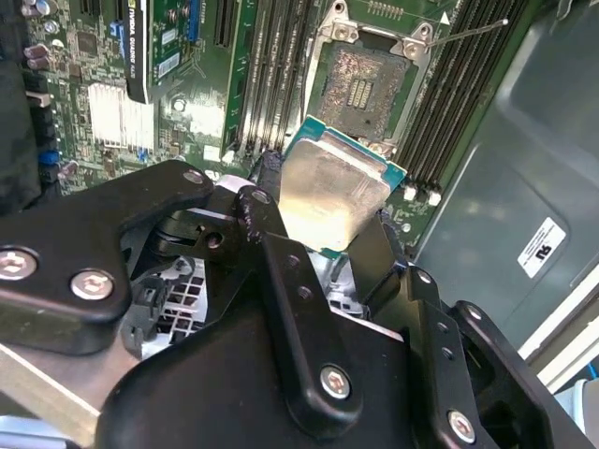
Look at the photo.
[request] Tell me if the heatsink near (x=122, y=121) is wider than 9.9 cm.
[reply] no
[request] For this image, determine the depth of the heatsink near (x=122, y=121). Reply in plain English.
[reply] The distance from the camera to the heatsink near (x=122, y=121) is 26.1 cm.
